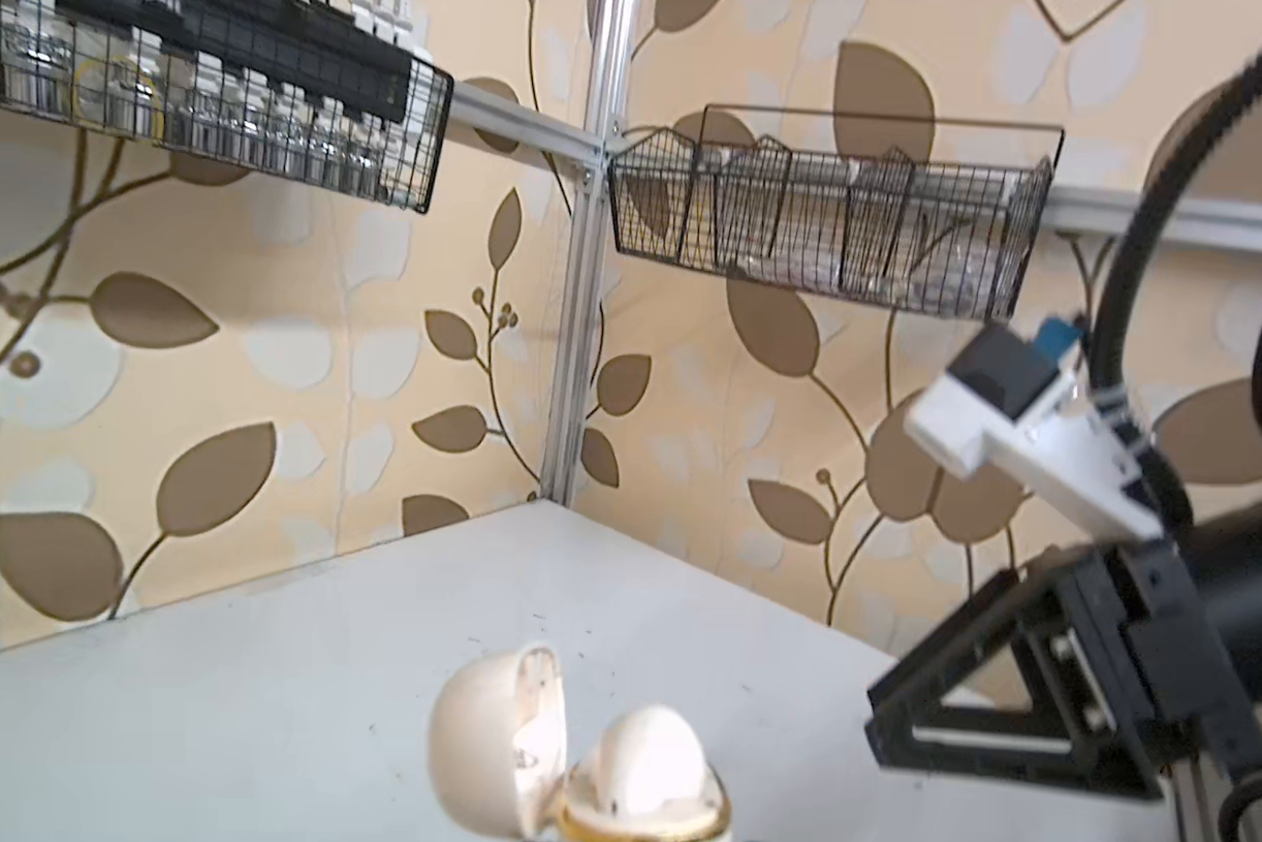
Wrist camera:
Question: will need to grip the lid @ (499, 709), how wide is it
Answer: 18 mm

